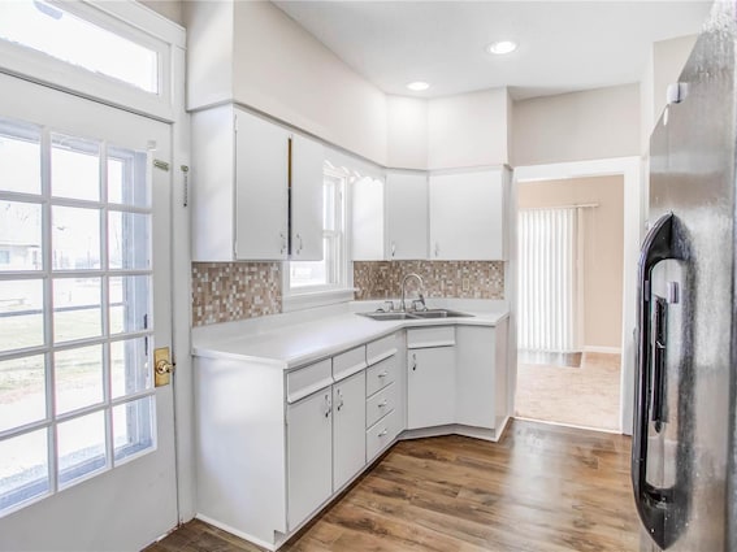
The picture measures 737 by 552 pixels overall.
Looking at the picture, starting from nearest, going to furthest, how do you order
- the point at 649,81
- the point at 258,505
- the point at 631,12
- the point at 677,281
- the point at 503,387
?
1. the point at 677,281
2. the point at 258,505
3. the point at 631,12
4. the point at 649,81
5. the point at 503,387

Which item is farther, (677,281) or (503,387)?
(503,387)

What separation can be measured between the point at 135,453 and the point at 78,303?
2.38ft

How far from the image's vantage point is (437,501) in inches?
95.2

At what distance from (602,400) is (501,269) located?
1652mm

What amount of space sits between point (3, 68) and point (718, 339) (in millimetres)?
2062

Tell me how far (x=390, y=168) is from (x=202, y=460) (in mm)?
2480

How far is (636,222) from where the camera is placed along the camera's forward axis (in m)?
3.25

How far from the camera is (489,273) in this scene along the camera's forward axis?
379 centimetres

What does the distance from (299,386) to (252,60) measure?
1.60 m

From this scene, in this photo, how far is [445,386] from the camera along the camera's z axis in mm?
3283

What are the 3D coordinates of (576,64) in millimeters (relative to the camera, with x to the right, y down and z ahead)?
(1413, -1441, 3058)

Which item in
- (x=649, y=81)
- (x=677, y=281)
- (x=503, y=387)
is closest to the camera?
(x=677, y=281)

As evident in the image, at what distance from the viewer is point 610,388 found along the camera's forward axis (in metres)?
4.53

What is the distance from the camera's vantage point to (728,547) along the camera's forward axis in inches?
19.3

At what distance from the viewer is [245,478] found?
82.0 inches

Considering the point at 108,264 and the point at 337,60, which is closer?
the point at 108,264

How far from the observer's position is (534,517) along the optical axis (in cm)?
228

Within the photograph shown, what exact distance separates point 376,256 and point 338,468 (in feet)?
5.56

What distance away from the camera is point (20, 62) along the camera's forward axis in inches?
60.7

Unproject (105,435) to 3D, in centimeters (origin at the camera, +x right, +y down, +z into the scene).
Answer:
(-109, 66, 185)

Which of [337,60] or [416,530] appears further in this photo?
[337,60]

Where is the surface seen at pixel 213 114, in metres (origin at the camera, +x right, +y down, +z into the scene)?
(-0.74, -0.77, 2.13)
